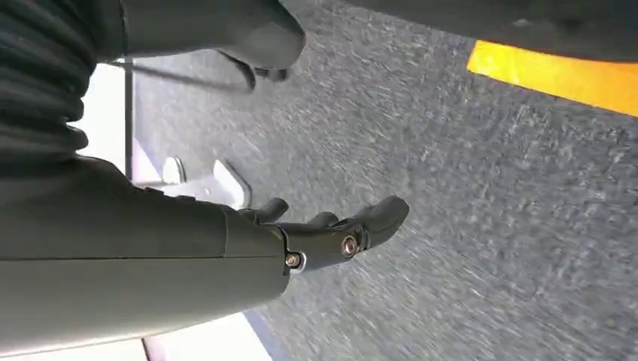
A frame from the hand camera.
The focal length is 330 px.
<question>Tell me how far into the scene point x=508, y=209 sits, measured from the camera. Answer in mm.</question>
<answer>485 millimeters.</answer>
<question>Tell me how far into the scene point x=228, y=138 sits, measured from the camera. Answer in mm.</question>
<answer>1125 millimeters.</answer>
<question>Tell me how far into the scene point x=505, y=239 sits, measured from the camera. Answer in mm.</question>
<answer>492 millimeters.</answer>
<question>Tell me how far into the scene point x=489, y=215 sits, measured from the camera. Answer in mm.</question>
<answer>507 millimeters.</answer>
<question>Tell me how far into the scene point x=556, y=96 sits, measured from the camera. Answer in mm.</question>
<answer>426 millimeters.</answer>
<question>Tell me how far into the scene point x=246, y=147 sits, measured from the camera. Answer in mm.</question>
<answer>1040 millimeters.</answer>
